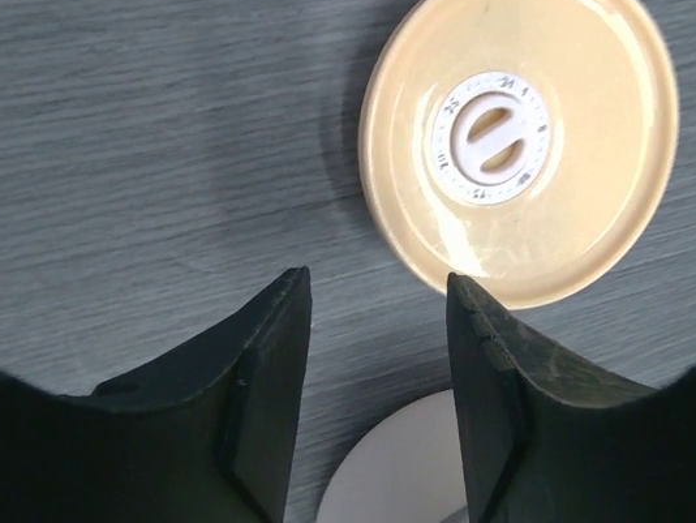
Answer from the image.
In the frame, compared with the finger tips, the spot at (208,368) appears lower.
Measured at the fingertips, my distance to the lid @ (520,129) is 7.4 centimetres.
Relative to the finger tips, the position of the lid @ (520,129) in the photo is higher.
